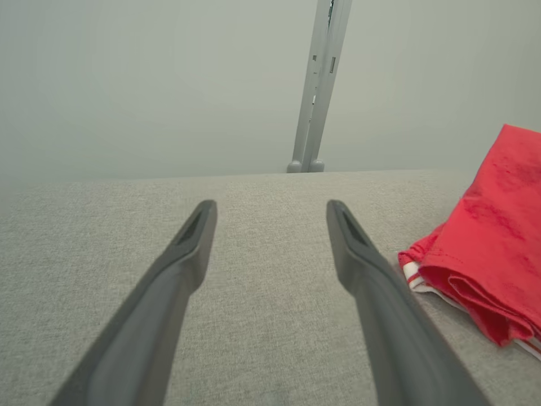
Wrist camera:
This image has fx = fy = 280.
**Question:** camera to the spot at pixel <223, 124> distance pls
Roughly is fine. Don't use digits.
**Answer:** six hundred forty millimetres

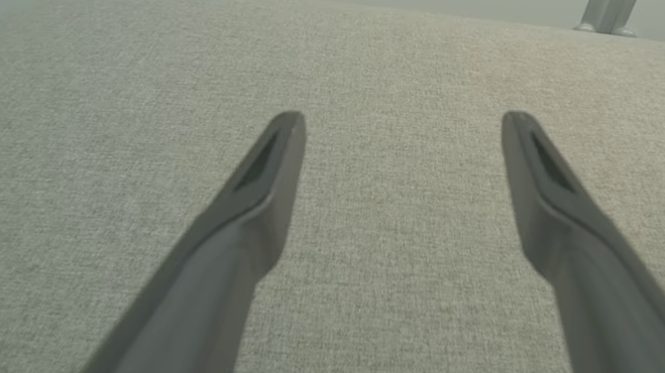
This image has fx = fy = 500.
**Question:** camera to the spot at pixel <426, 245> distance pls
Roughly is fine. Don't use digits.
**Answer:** two hundred twenty-eight millimetres

